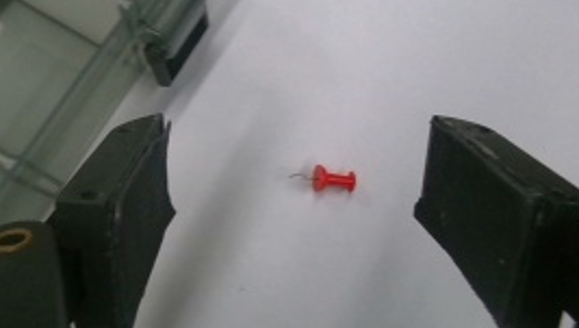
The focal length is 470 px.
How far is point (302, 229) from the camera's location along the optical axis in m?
0.158

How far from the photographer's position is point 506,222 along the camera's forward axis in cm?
7.7

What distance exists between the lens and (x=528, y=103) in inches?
7.27

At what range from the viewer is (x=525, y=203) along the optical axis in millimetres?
73

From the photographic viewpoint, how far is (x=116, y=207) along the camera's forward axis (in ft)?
0.218

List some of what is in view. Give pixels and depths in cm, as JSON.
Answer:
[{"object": "red pushpin", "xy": [335, 179], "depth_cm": 15.8}]

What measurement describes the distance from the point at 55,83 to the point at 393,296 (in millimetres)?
132

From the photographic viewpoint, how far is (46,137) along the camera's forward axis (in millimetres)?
108

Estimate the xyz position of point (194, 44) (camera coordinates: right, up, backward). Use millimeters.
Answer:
(-32, 40, -152)

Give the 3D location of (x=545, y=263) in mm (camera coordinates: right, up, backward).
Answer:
(38, -15, -73)

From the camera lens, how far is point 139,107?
0.155 metres

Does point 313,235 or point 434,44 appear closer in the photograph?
point 313,235

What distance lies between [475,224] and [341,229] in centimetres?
7.7

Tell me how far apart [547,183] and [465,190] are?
16 mm

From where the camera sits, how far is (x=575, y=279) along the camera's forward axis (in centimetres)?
7.2

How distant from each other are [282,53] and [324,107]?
0.081ft

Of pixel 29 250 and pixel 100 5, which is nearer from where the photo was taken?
pixel 29 250

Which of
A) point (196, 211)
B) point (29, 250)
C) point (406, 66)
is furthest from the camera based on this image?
point (406, 66)
